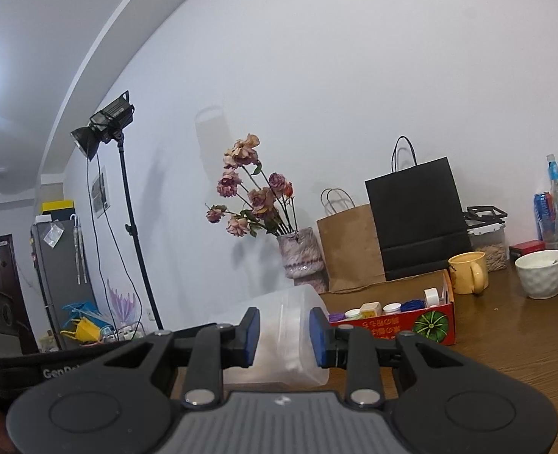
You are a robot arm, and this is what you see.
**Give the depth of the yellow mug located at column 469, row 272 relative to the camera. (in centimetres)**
Approx. 50.9 centimetres.

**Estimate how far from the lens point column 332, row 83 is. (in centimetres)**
Approx. 89.3 centimetres.

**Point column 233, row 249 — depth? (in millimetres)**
Approx. 1230 millimetres.

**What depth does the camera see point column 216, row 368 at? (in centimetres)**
Approx. 6.6 centimetres.

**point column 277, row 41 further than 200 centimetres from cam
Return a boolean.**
False

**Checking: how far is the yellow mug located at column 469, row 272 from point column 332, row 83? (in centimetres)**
Approx. 75.1 centimetres.

